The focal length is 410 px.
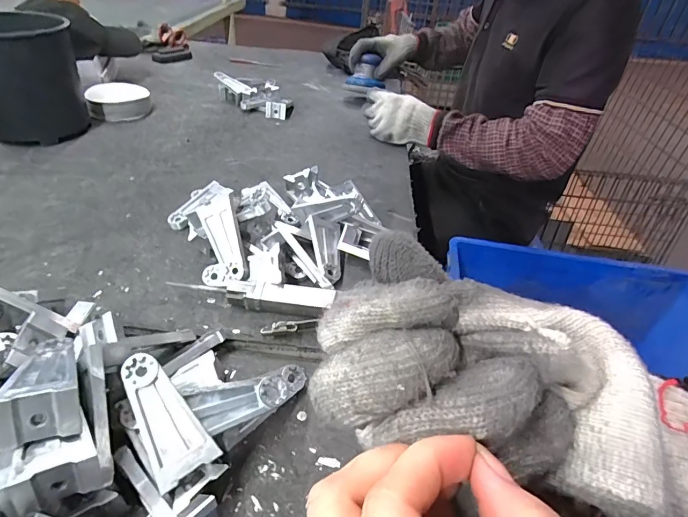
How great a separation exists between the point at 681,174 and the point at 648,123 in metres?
0.411

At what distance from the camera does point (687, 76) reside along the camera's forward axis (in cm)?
172.2

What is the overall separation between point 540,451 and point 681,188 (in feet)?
6.206

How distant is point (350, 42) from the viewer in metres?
1.250

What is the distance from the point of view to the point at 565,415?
0.156 metres

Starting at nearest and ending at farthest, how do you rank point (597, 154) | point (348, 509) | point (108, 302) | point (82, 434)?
1. point (348, 509)
2. point (82, 434)
3. point (108, 302)
4. point (597, 154)

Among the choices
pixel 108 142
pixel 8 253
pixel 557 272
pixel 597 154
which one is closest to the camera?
pixel 8 253

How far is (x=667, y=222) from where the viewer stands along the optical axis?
1656mm

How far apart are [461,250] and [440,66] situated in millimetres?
533

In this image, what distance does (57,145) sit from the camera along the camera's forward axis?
723 mm

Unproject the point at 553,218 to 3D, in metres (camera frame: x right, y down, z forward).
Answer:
(0.835, -0.158, 1.653)

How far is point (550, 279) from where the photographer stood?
0.941 meters

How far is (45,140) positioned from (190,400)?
0.641 metres

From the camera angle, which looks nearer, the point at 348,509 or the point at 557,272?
the point at 348,509

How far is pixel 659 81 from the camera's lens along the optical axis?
5.992 feet

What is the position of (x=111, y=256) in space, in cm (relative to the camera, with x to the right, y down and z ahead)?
(-28.5, -0.2, 50.7)

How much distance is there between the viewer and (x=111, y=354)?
1.035ft

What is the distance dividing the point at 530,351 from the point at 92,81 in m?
1.021

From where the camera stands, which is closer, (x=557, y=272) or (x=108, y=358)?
(x=108, y=358)

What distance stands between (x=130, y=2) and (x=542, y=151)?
6.178 feet

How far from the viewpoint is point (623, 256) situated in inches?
68.10

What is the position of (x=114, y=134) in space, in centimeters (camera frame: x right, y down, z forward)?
(-43.5, -23.5, 78.4)

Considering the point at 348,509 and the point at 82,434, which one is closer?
the point at 348,509
